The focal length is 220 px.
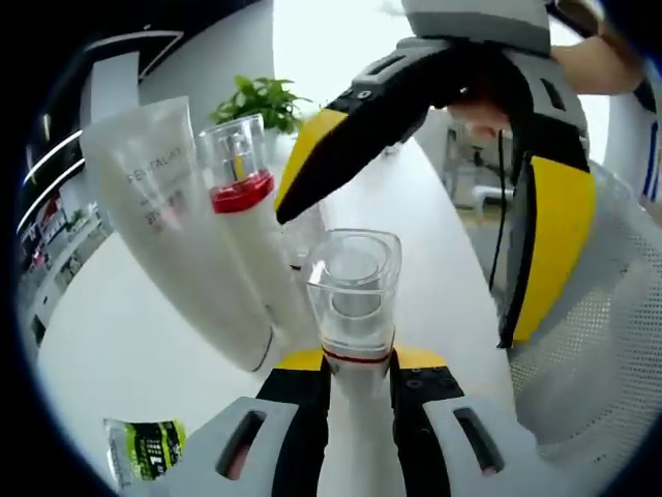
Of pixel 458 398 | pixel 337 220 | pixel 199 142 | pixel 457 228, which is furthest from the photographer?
pixel 337 220

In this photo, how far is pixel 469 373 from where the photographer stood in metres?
0.14

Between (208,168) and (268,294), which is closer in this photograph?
(208,168)

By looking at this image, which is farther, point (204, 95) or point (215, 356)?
point (204, 95)

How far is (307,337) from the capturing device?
0.580 feet

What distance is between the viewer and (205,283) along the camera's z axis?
0.08 m

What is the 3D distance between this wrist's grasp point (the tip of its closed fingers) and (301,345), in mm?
66

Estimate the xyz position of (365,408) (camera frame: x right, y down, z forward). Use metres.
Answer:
(0.009, 0.107, 0.126)

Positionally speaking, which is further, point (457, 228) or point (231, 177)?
point (457, 228)

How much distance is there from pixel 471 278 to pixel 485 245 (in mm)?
762

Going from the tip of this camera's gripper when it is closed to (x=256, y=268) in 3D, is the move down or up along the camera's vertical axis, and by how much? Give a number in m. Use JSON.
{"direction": "up", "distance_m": 0.042}

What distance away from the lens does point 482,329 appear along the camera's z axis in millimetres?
165

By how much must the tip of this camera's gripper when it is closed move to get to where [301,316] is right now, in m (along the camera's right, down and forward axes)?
(-0.039, -0.001, 0.046)

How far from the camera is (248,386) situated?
0.14 metres

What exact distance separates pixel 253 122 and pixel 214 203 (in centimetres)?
5.2

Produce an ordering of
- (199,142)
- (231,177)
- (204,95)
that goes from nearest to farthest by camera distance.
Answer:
(199,142)
(231,177)
(204,95)

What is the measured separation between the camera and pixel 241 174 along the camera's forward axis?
4.08 inches

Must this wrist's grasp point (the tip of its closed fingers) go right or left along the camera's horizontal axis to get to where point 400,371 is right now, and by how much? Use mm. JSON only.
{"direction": "right", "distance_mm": 23}

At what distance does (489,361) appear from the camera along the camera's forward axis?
14.0 centimetres

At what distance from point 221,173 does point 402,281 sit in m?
0.19

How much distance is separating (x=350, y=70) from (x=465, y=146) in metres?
1.26

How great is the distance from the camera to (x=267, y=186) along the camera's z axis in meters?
0.12

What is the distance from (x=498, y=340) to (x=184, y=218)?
234 millimetres

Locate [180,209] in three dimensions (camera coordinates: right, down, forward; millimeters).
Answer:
(-71, -18, 68)

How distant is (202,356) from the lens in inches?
6.07

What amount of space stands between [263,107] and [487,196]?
1052 mm

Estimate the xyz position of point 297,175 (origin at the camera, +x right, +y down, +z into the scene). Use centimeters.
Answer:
(-2.2, -3.2, 8.3)
